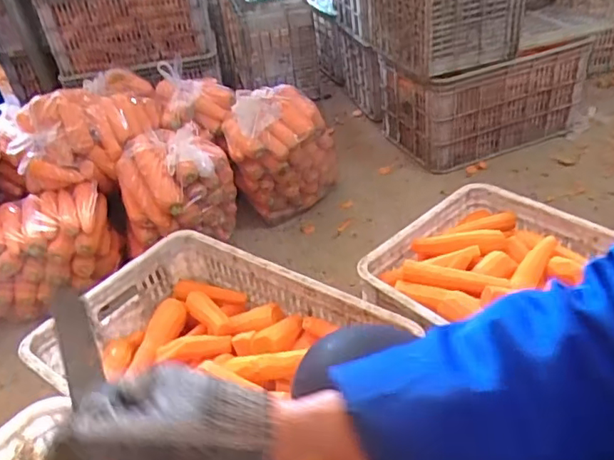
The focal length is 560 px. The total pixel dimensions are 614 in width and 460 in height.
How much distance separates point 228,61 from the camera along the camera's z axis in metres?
2.674

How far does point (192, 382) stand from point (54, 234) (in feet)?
3.435

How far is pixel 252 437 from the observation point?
30.4 centimetres

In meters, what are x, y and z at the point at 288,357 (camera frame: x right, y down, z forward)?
(-0.027, 0.182, 0.800)

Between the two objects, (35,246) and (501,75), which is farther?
(501,75)

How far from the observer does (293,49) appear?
8.359 feet

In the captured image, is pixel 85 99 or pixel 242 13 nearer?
pixel 85 99

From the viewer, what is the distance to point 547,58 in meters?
1.576

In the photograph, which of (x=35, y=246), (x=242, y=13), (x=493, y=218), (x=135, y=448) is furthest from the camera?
(x=242, y=13)

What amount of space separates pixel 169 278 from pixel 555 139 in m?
1.223

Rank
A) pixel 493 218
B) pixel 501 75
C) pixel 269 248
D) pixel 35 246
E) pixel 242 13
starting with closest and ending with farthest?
pixel 493 218 → pixel 35 246 → pixel 269 248 → pixel 501 75 → pixel 242 13

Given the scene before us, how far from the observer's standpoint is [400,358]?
345 mm

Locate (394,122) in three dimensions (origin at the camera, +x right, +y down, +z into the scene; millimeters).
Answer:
(285, -351, 1820)

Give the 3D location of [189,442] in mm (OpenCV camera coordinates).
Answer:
(-62, 113, 297)

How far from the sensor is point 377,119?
211.1 centimetres

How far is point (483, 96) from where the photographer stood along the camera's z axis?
156.1 cm

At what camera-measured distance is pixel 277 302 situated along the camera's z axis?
3.106ft

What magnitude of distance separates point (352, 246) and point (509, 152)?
611mm

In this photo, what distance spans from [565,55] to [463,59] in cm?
36.0

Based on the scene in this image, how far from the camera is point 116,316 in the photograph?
988mm

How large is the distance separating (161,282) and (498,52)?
106.0 centimetres

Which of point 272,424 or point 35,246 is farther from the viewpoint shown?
point 35,246

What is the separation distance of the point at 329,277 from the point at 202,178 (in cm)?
37.4
